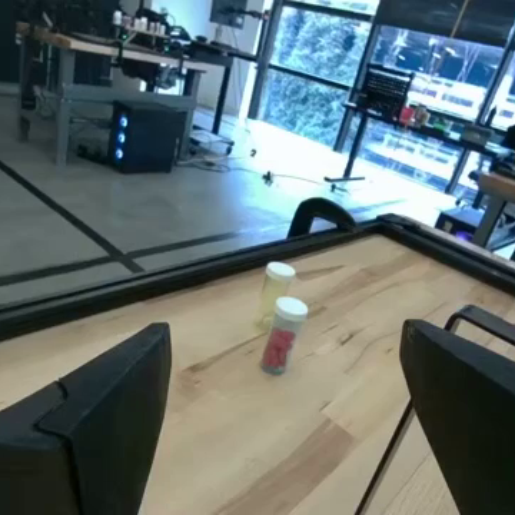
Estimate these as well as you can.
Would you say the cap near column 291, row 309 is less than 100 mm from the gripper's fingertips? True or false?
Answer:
False.
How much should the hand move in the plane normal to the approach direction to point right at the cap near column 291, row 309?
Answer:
27 mm to the right, 106 mm down.
